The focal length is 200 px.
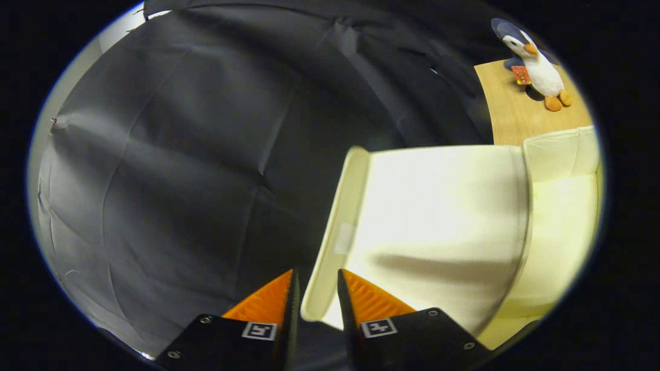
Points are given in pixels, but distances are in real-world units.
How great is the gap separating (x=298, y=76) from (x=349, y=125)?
0.217 meters

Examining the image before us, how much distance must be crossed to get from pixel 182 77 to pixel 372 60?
1.885 feet

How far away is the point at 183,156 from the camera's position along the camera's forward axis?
344 mm

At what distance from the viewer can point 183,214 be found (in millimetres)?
336

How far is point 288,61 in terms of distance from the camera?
1.463 ft

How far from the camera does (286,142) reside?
45.1 cm

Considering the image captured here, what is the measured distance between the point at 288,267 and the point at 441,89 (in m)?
0.848

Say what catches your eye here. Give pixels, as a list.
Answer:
- wooden table [518,115]
- cream storage box [564,217]
- plush penguin [534,64]

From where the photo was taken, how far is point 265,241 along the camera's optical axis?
41.3 centimetres

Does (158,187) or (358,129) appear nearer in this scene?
(158,187)

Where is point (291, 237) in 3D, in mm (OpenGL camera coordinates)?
(-88, -138, -442)

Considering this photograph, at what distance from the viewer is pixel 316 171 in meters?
0.483

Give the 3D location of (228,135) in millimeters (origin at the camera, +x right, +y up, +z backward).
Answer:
(-226, 132, -392)

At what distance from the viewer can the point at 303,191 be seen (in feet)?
1.529

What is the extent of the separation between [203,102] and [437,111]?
0.775 metres

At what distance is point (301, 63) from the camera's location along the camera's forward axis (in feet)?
1.518

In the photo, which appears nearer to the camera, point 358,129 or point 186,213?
point 186,213

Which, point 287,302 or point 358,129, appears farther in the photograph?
point 358,129
